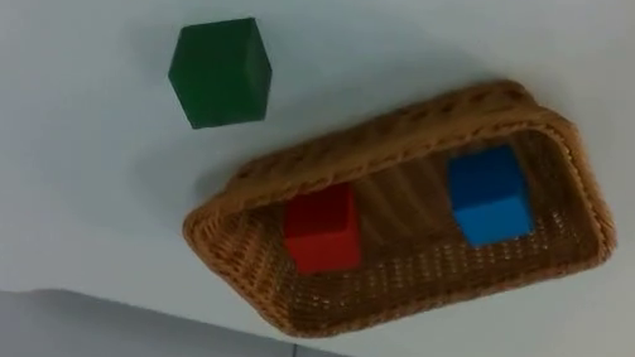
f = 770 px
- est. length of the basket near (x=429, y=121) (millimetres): 290
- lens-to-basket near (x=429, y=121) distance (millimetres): 529
